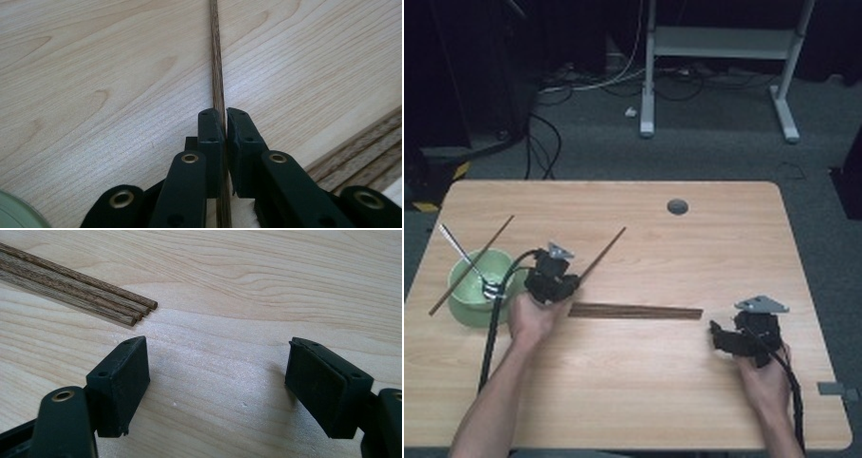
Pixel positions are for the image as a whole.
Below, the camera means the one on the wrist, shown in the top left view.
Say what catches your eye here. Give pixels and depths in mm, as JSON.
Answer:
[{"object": "single thin chopstick", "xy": [217, 86], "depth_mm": 134}]

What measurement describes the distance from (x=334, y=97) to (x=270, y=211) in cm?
10.2

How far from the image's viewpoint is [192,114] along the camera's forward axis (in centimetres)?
12.7

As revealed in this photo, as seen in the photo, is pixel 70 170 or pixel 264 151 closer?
pixel 264 151

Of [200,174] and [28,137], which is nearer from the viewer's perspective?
[200,174]

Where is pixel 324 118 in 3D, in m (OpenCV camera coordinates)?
(0.077, 0.002, 0.128)

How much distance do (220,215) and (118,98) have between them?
92 millimetres

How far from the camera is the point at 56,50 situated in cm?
14.3

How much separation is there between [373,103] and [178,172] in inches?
5.46

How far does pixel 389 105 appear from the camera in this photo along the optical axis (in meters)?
0.132

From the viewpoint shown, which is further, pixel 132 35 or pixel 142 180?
pixel 132 35

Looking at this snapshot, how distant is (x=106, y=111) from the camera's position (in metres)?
0.126

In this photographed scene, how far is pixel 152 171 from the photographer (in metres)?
0.113

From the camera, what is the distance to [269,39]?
15.1 cm

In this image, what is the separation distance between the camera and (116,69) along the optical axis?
0.452 ft

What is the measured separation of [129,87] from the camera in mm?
133

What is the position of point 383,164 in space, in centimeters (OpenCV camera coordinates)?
(10.0, 2.8, 11.2)

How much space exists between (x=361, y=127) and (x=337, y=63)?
0.047 meters
